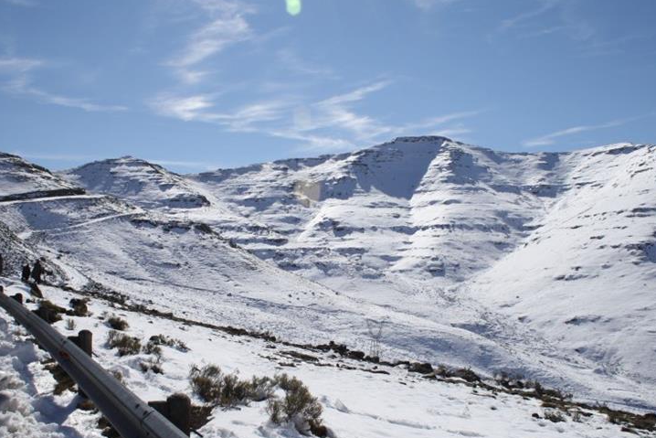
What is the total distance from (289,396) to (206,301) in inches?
1716

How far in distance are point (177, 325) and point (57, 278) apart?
24.3 metres

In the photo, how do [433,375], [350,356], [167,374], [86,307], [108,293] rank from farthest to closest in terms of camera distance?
[108,293] → [350,356] → [433,375] → [86,307] → [167,374]

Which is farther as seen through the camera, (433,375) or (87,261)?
(87,261)

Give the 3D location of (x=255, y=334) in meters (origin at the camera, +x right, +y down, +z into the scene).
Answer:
(-4.28, 6.75, 28.77)

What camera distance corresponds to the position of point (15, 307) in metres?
8.54

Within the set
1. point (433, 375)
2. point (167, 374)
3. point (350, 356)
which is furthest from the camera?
point (350, 356)

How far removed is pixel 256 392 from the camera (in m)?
8.29

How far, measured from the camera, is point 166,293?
164 feet

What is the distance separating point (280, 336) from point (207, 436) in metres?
34.3

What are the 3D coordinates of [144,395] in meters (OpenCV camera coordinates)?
(-2.56, 2.47, 6.79)

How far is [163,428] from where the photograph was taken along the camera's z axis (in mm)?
3050

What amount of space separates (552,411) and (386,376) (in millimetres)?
5418

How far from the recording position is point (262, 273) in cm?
6790

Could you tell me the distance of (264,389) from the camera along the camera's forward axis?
8.47 m

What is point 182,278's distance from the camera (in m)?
59.8

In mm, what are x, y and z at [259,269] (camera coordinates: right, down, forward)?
(-9693, 7160, 69758)

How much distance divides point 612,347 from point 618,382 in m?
19.4

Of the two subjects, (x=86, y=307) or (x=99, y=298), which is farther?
(x=99, y=298)

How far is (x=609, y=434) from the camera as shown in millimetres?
12556

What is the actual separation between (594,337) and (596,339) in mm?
775

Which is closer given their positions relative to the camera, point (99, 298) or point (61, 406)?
point (61, 406)

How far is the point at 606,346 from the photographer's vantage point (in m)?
70.4
